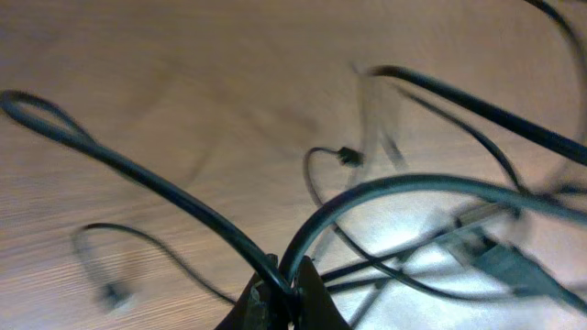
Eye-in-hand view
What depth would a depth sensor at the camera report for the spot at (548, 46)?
approximately 0.379 m
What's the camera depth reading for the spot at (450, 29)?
approximately 0.327 m
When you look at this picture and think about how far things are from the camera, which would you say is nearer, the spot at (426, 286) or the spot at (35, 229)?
the spot at (35, 229)
